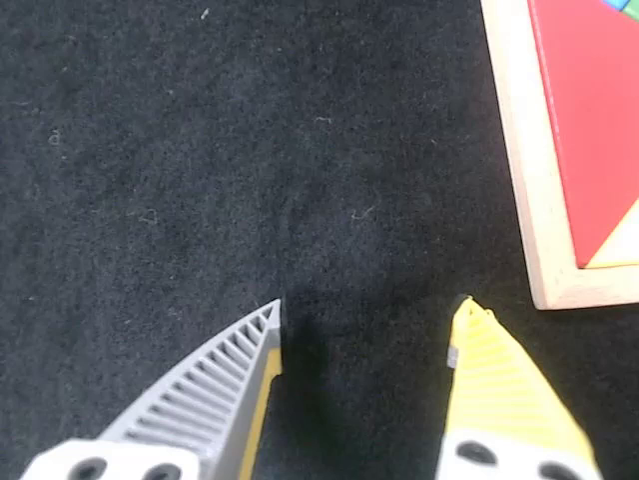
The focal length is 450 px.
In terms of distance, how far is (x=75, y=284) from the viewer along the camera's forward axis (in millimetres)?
143

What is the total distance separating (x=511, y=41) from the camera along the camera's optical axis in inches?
5.25

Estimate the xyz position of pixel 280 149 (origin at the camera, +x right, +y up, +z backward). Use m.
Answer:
(-0.009, 0.027, -0.143)

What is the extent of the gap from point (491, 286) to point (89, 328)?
0.401 feet

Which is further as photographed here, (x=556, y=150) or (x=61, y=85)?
(x=61, y=85)

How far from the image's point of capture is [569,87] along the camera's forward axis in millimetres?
129

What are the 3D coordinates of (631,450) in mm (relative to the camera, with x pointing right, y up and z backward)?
(90, -60, -126)

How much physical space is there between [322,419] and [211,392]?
0.167ft

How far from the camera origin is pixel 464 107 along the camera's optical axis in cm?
14.0

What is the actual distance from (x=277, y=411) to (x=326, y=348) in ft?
0.077

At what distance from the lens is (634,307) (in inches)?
5.11

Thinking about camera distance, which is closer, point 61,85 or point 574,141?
point 574,141

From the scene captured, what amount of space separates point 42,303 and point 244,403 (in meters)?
0.088

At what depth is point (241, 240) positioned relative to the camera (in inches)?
5.56

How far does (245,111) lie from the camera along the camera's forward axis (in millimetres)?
146

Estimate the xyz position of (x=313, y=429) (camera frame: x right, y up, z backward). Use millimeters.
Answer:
(1, -57, -133)

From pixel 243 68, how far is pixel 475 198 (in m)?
0.084

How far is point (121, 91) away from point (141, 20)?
0.025 meters

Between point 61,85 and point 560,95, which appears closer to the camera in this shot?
point 560,95

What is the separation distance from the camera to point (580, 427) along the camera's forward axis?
127 millimetres

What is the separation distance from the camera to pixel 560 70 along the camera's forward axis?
0.130 metres
